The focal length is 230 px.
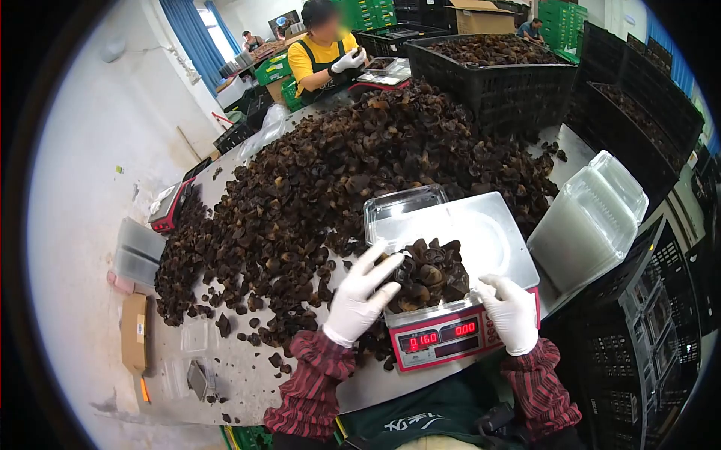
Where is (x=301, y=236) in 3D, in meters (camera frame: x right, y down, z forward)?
(-0.218, -0.002, 0.604)

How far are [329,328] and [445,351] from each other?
0.23m

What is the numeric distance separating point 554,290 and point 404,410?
0.45 m

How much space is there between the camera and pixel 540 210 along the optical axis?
1.628 ft

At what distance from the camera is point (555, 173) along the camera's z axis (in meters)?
0.56

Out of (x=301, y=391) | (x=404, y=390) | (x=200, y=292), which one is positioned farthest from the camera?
(x=200, y=292)

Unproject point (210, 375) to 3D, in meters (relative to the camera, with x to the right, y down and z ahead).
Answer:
(-0.521, 0.425, 0.461)

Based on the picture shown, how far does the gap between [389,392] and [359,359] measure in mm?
100

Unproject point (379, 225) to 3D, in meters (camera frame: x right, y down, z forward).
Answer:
(-0.004, -0.023, 0.478)

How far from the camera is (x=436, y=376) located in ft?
1.35

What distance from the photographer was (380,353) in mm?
441

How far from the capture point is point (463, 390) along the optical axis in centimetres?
40.6

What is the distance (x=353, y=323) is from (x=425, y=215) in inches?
10.17

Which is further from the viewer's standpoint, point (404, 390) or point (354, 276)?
point (404, 390)

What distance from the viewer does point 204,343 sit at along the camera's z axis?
50.4 cm

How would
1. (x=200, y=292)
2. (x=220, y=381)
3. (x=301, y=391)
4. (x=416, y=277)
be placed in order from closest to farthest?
(x=301, y=391) → (x=416, y=277) → (x=220, y=381) → (x=200, y=292)

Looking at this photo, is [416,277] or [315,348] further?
[416,277]

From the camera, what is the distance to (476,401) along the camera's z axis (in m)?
0.36

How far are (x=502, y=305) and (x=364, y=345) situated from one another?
0.990ft

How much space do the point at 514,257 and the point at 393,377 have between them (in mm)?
346

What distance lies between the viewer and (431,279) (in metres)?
0.35

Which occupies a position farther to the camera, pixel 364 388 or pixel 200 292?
pixel 200 292

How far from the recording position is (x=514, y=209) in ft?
1.68
